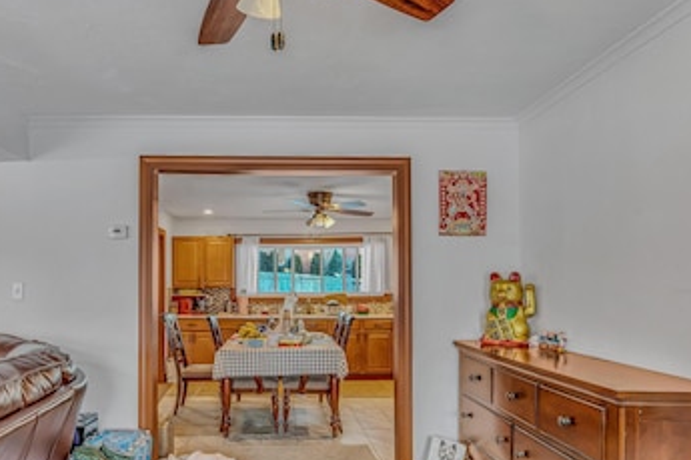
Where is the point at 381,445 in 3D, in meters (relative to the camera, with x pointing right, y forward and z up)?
(0.28, 3.95, -1.74)

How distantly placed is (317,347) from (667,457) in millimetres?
2832

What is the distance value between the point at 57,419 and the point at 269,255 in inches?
233

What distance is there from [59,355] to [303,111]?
6.33 ft

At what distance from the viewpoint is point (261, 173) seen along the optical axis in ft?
11.0

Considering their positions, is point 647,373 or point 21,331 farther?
point 21,331

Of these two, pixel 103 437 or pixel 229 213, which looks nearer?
pixel 103 437

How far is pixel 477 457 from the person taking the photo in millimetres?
2806

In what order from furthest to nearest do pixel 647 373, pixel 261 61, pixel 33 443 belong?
pixel 261 61
pixel 647 373
pixel 33 443

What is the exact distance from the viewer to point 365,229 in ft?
26.1

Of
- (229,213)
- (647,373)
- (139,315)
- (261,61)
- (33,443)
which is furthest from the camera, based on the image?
(229,213)

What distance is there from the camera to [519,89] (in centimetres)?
299

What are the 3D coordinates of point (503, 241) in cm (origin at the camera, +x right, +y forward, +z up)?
(97, 336, -10)

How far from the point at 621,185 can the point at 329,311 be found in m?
5.16

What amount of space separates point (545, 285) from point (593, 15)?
4.62 feet

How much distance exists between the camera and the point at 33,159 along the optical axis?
308cm

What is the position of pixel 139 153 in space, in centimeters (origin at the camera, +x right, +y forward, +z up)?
(-129, 315, 46)

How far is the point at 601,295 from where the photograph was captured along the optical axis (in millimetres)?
2545

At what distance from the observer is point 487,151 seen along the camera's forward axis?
11.3ft

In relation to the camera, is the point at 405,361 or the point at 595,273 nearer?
the point at 595,273

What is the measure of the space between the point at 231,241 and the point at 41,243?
459 centimetres

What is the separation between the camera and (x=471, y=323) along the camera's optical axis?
3.26m

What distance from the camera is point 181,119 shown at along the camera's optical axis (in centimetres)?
319
